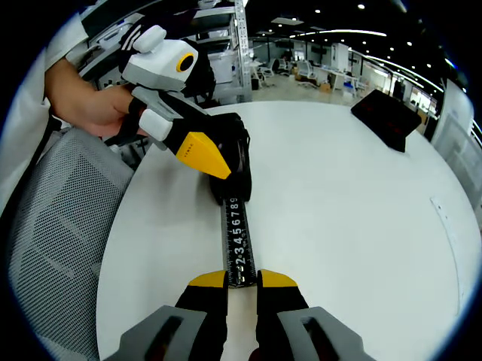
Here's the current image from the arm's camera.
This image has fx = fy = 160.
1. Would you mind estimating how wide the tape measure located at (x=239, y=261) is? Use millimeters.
The real-world width of the tape measure located at (x=239, y=261) is close to 21 millimeters.
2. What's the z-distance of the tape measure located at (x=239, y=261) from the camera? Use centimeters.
The distance between the lens and the tape measure located at (x=239, y=261) is 12 centimeters.
